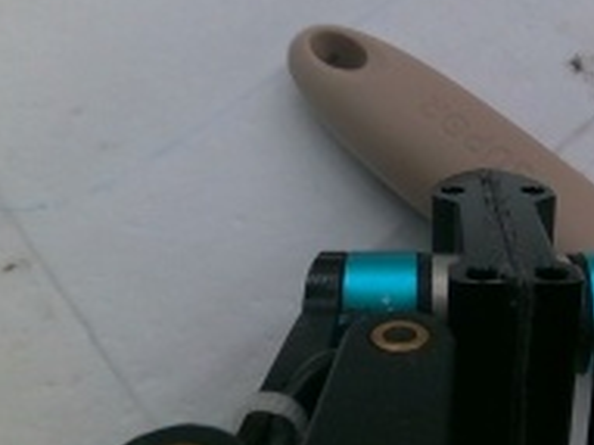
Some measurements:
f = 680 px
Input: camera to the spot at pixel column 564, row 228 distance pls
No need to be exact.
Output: Looks like 4 inches.
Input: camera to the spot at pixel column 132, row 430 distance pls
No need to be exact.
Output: Looks like 4 inches.
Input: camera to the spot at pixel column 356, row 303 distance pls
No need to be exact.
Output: Looks like 3 inches.
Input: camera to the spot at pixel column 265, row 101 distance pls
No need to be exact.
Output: Looks like 5 inches.
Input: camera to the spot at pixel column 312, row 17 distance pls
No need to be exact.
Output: Looks like 6 inches.
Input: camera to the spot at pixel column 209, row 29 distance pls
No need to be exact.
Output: Looks like 6 inches.
